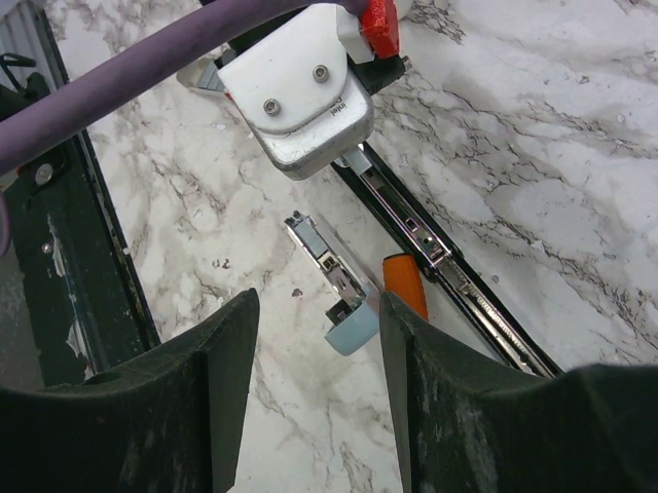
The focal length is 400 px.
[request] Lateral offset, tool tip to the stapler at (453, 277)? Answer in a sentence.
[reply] Measured sideways from the fingers, the position of the stapler at (453, 277) is 89 mm to the right.
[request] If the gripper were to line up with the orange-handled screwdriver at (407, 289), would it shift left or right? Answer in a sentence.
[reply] Relative to the gripper, the orange-handled screwdriver at (407, 289) is on the right.
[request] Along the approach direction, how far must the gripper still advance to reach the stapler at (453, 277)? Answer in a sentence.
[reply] For the fingertips to be even with the stapler at (453, 277), the arm must advance 81 mm.
